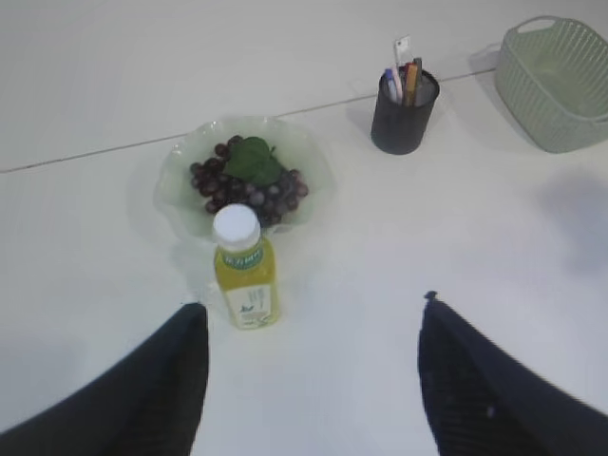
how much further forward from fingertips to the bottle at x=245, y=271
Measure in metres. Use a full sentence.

The gripper's remaining advance to be level with the bottle at x=245, y=271 is 0.296 m.

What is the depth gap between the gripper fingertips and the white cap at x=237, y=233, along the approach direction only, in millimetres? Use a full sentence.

In the pointing direction, the distance still to close between the jaws and the white cap at x=237, y=233 is 270 mm.

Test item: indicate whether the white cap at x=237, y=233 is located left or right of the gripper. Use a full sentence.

To center on the white cap at x=237, y=233, the arm must translate left.

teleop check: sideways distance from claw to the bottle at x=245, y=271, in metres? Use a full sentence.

The left/right gap between the gripper fingers and the bottle at x=245, y=271 measures 0.060 m to the left.

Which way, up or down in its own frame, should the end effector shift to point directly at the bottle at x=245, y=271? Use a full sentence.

In the tool frame, pointing straight at the bottle at x=245, y=271 requires the gripper to move down.

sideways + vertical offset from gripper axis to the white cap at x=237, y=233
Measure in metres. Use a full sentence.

The alignment correction needed for the white cap at x=237, y=233 in the gripper's own frame is 0.061 m to the left and 0.088 m down.

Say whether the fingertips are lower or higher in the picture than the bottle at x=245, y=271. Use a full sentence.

In the picture, the fingertips appear lower than the bottle at x=245, y=271.

